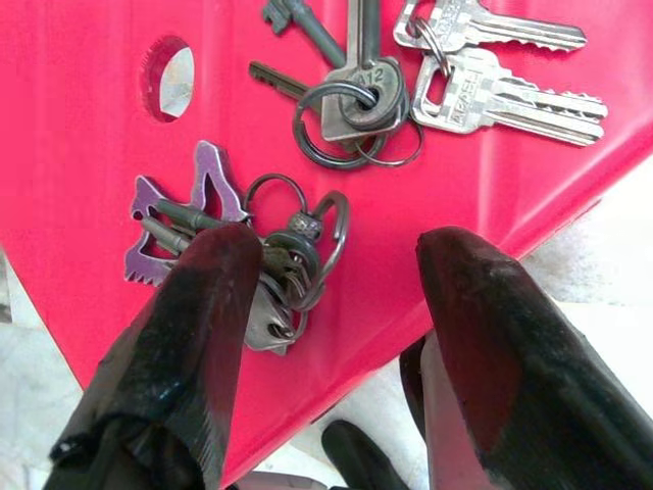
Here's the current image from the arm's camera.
Let me know the depth of the purple tag near <209, 161>. Reply in plain English.
From where the picture was taken, the purple tag near <209, 161> is about 13.5 centimeters away.
How far is the spot at <447, 287> away from the spot at <36, 268>? Reply in plain English.
The actual distance between the spot at <447, 287> and the spot at <36, 268> is close to 18.6 centimeters.
The spot at <378, 91> is less than 20 centimeters from camera, true? True or false?
true
nearer the camera? the spot at <631, 398> or the spot at <36, 268>
Reply in plain English.
Between the spot at <631, 398> and the spot at <36, 268>, the lens is nearest to the spot at <631, 398>.
Give me the range from the camera to the spot at <494, 326>. Reply in plain English.
The camera is separated from the spot at <494, 326> by 6.3 centimeters.
distance from the spot at <631, 398> to the purple tag near <209, 161>? Reply in plain English.
As the crow flies, the spot at <631, 398> to the purple tag near <209, 161> is 12.2 centimeters.
How far does the camera sit from the spot at <447, 287>? Reply in plain English.
The camera sees the spot at <447, 287> at a depth of 8.2 centimeters.
Please report the distance between the lens and the spot at <507, 106>. Reply in plain English.
Judging by eye, the spot at <507, 106> is 10.1 centimeters from the camera.
